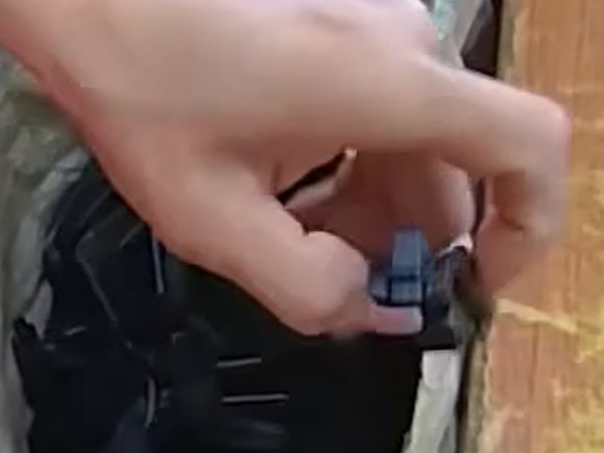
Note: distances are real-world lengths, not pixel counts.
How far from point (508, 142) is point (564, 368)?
0.170 m

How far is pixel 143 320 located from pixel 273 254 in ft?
1.223

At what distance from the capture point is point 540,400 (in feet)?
1.166

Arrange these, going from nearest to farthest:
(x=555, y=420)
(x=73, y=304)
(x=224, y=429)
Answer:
(x=555, y=420)
(x=224, y=429)
(x=73, y=304)

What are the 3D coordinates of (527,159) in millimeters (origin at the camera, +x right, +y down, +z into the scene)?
(44, -13, 211)

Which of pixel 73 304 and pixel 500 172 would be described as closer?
pixel 500 172

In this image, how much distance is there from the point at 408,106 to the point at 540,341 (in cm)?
17.8

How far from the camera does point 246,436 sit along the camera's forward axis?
565 millimetres

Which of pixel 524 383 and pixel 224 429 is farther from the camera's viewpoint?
pixel 224 429

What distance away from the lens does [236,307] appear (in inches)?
22.63

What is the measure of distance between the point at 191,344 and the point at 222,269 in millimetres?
358

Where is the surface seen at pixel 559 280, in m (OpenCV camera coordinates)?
(0.089, 0.019, 0.375)

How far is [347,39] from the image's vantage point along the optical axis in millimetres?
208

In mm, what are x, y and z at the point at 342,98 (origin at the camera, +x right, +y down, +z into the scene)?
(8, -25, 210)

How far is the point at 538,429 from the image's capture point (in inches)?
13.79

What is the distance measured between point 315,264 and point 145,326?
37.2cm

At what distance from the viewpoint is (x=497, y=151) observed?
21.1cm

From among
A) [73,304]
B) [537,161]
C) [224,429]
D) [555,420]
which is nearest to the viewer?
[537,161]

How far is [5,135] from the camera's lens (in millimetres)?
541

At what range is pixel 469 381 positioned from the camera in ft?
1.185

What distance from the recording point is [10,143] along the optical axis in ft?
1.807

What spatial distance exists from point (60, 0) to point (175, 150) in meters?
0.045
